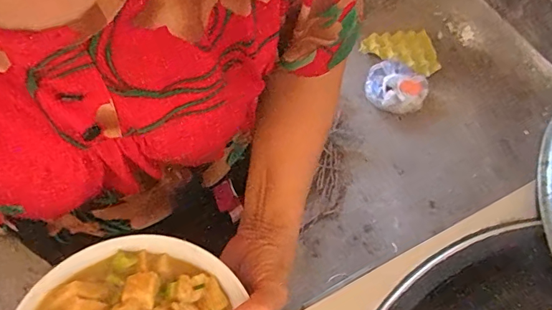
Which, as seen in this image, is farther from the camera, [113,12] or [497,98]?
[497,98]

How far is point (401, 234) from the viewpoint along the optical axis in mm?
1200

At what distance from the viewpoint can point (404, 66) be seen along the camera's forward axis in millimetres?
1380

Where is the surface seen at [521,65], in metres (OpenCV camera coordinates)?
(0.787, -0.289, 1.416)

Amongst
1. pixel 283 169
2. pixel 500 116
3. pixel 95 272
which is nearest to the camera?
pixel 95 272

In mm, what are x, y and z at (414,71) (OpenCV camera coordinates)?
(432, -259, 1374)

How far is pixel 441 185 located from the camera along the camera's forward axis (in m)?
1.253

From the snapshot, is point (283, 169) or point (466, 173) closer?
point (283, 169)

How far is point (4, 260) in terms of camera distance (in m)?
1.163

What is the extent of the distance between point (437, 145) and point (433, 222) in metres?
0.248

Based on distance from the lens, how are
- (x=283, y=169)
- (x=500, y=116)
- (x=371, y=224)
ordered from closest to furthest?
(x=283, y=169) < (x=371, y=224) < (x=500, y=116)

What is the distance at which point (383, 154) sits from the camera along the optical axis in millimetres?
1307

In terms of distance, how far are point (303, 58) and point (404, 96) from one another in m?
1.044

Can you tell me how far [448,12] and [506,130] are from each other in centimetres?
45.8

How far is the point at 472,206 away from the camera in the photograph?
4.001 ft

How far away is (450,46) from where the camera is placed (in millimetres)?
1484

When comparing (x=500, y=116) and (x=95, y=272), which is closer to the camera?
(x=95, y=272)

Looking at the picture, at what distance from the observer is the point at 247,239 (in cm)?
37.8

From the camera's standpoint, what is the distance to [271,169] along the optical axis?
1.289 feet

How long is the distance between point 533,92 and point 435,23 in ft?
1.269

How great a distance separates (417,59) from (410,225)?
1.823 ft

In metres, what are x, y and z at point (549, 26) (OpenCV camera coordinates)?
(0.833, -0.391, 1.343)

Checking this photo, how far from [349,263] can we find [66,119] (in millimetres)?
1019
